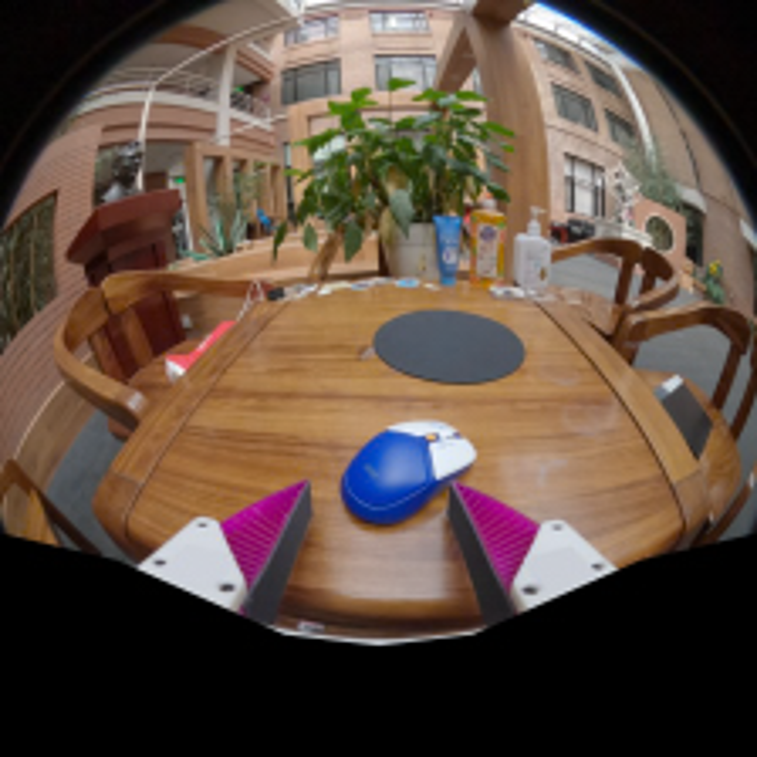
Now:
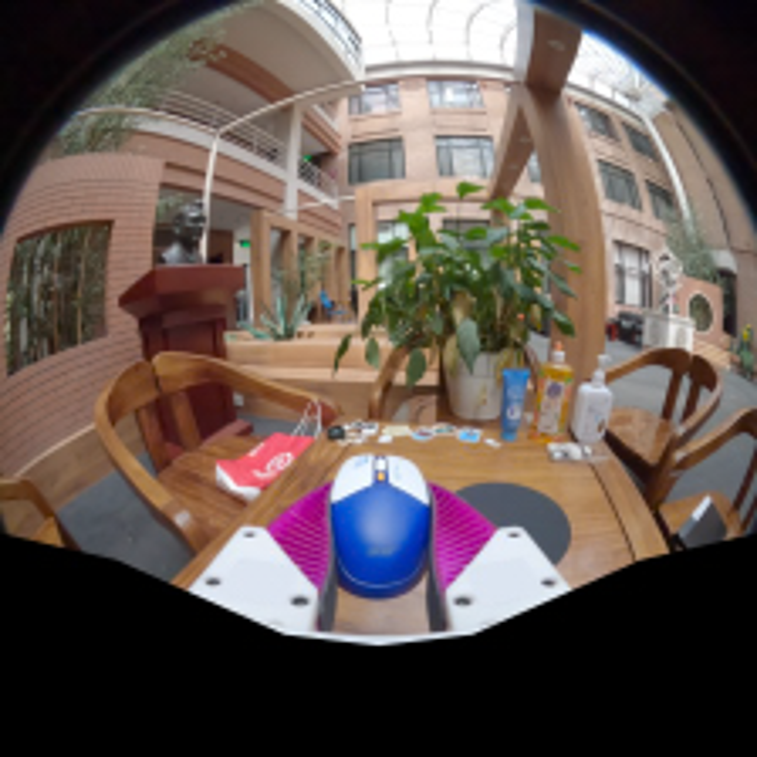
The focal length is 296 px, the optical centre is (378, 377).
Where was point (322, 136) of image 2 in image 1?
[255, 68]
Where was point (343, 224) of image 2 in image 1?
[276, 143]
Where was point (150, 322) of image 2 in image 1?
[95, 264]
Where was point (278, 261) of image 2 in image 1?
[213, 188]
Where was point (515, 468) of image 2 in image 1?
[456, 301]
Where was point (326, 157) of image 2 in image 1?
[258, 85]
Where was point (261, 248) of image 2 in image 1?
[196, 178]
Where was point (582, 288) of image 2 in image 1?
[522, 175]
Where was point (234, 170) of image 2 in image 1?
[167, 114]
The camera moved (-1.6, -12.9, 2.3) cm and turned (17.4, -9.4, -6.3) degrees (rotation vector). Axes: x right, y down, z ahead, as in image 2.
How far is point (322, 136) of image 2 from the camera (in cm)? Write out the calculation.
Match in image 1: (255, 68)
Lens distortion: too large to triangulate
Depth ≈ 520.6 cm
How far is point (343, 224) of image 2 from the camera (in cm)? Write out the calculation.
Match in image 1: (276, 143)
Lens distortion: too large to triangulate
Depth ≈ 712.5 cm
